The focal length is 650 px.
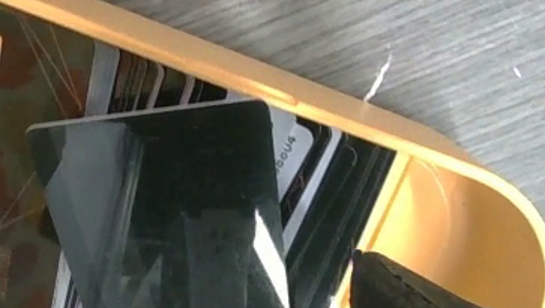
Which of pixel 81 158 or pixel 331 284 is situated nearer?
pixel 81 158

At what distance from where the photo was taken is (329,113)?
141 millimetres

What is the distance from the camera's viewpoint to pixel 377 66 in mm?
184

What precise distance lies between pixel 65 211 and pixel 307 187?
6.0 centimetres

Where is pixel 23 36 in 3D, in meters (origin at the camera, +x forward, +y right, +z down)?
(0.143, -0.057, -0.027)

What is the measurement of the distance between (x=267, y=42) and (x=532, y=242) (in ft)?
0.27

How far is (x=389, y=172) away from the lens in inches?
6.65

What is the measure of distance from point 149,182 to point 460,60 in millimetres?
93

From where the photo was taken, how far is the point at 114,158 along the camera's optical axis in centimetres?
14.8

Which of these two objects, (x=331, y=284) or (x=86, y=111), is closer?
(x=86, y=111)

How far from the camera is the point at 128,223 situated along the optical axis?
15.5 centimetres

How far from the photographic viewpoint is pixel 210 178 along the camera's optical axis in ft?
0.50

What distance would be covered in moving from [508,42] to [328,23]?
0.05 metres

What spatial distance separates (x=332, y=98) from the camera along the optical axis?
6.22 inches

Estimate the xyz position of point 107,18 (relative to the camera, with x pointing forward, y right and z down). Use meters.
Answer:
(0.137, -0.036, -0.029)

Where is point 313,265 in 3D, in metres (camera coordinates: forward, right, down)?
(0.174, 0.010, 0.029)

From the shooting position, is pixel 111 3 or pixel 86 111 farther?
pixel 111 3

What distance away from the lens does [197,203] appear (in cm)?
15.4

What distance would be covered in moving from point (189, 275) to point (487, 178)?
7.3 centimetres

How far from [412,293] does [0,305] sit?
108 millimetres

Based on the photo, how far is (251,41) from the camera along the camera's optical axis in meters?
0.18
